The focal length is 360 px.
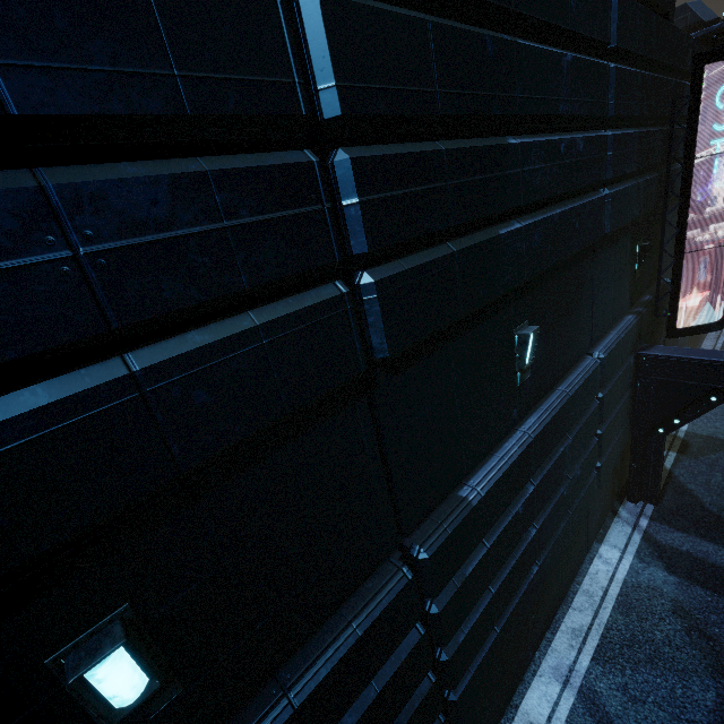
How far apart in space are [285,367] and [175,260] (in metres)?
0.95

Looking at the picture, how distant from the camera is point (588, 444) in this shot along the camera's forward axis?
7914 millimetres

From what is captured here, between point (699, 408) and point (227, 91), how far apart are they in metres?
11.8

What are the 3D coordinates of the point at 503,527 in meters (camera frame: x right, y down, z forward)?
(2.11, 2.47, 5.39)

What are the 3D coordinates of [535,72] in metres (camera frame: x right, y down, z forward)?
(2.02, -3.36, 4.21)

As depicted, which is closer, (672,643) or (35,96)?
(35,96)

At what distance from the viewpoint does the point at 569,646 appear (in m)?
7.98

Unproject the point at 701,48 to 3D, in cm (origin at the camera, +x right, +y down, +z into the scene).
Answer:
(887, -819, 945)

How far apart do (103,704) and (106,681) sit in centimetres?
27

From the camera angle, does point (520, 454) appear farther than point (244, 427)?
Yes

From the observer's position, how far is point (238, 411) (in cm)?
237

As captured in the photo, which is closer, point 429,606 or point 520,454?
point 429,606

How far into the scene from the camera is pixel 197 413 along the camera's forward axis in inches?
86.4

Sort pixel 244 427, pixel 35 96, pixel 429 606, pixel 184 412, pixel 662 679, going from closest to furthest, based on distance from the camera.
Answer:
1. pixel 35 96
2. pixel 184 412
3. pixel 244 427
4. pixel 429 606
5. pixel 662 679

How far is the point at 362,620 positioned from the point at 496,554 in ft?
8.70

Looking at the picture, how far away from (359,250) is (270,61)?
1283 mm

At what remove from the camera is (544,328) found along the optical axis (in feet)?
19.3

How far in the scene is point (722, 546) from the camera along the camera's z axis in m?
9.24

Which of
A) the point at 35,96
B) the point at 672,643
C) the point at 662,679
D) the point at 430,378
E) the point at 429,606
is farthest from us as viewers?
the point at 672,643

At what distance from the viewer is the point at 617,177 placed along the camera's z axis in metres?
6.59

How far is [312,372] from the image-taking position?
2.71 m

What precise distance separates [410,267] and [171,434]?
7.58ft

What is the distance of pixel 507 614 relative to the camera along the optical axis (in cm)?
601
